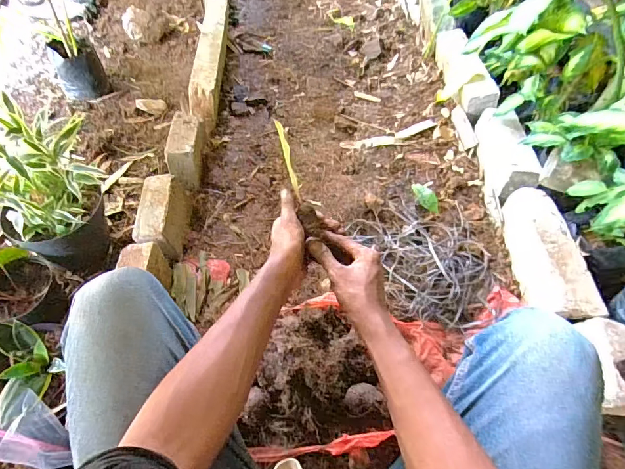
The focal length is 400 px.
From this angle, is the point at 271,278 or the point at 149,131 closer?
the point at 271,278

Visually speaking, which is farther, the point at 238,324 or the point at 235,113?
the point at 235,113

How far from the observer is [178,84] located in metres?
1.392

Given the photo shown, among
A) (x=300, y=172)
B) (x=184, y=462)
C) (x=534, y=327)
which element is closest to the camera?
(x=184, y=462)

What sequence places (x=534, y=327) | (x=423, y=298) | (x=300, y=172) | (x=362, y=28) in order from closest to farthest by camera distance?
(x=534, y=327), (x=423, y=298), (x=300, y=172), (x=362, y=28)

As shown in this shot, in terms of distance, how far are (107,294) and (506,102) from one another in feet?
3.408

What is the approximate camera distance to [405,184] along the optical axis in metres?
1.146

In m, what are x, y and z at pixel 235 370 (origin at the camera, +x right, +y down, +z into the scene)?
(-0.082, 0.141, 0.411)

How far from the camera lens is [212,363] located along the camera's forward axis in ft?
1.303

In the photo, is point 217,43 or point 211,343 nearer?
point 211,343

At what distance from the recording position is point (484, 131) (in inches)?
44.65

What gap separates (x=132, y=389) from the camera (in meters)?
0.394

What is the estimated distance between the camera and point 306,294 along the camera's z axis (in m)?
0.914

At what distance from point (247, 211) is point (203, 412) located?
0.736 m

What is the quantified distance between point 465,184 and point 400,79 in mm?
544

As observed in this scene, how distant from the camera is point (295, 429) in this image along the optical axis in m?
0.705

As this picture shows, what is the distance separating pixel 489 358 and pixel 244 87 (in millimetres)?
1180

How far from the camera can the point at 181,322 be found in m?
0.470

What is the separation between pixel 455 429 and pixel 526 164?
2.593 feet

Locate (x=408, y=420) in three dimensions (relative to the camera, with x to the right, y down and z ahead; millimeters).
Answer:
(96, 190, 429)

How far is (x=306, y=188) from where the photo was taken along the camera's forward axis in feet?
3.735

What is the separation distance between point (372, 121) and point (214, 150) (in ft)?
1.712

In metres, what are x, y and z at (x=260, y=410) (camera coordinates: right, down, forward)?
(-0.095, 0.310, 0.701)
